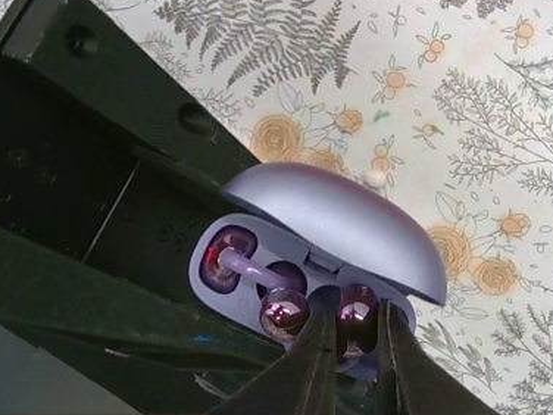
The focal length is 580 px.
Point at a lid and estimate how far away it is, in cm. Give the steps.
Location: (336, 214)
Opposite edges: (252, 168), (445, 275)
Apparent span = sqrt((445 - 252)^2 + (275 - 168)^2) = 221 px
Real span ≈ 5.3 cm
Depth = focal length * real span / apparent span = 580 * 5.3 / 221 = 13.9 cm
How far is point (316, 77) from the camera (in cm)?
42.2
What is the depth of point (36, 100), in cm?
14.5
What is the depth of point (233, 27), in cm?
42.8
